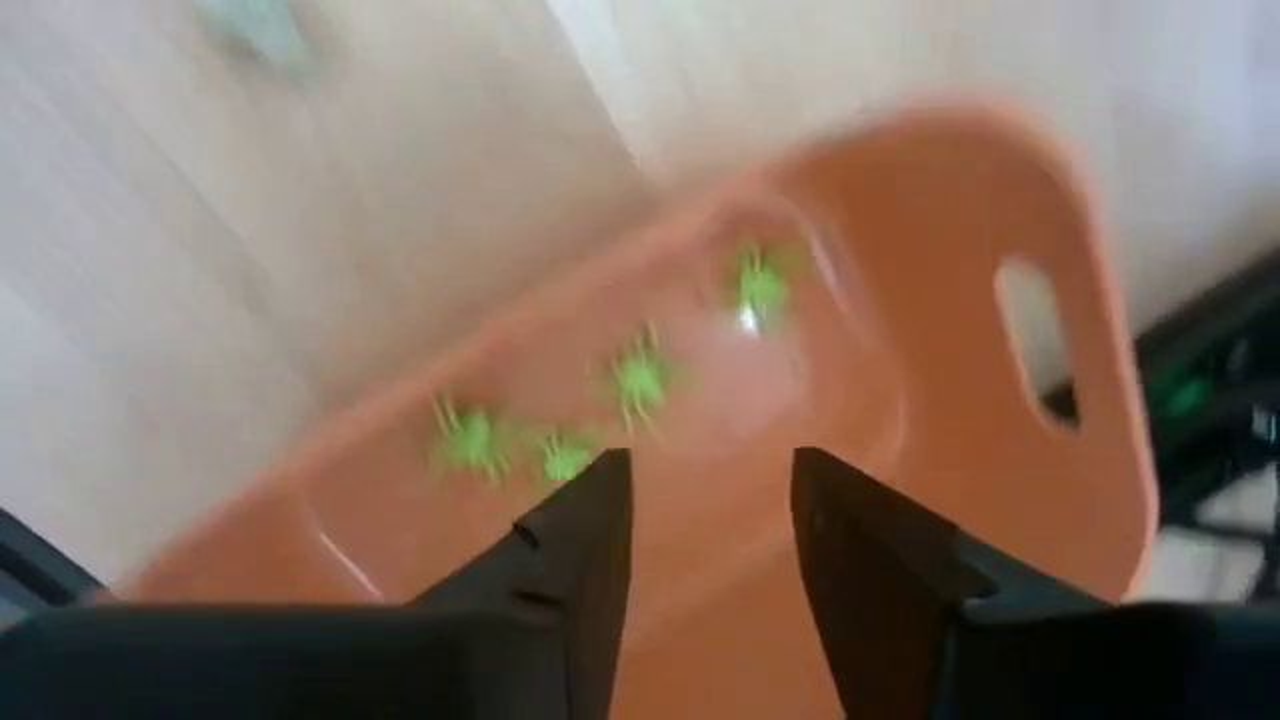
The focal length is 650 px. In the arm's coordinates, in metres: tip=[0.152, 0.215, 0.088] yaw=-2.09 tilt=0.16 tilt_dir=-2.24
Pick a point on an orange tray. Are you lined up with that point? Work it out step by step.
Orange tray: pixel (941, 221)
Spot straight below the gripper: (634, 314)
Error right in the picture ≈ 0.069 m
Error up in the picture ≈ 0.032 m
Picture right, in the arm's axes = (cos(yaw), sin(yaw)) = (cos(-2.09), sin(-2.09)) = (-0.496, -0.868)
Picture up, in the arm's axes = (-sin(yaw), cos(yaw)) = (0.868, -0.496)
Move = error right × picture right + error up × picture up = 0.069 × (-0.496, -0.868) + 0.032 × (0.868, -0.496) = (-0.006, -0.076) m
New position = tip + move = (0.152, 0.215) + (-0.006, -0.076) = (0.146, 0.139) m
Length of the move = √((-0.006)² + (-0.076)²) = 0.076 m
Lined up (within 0.02 m)? 0.076 ≥ 0.02, so no
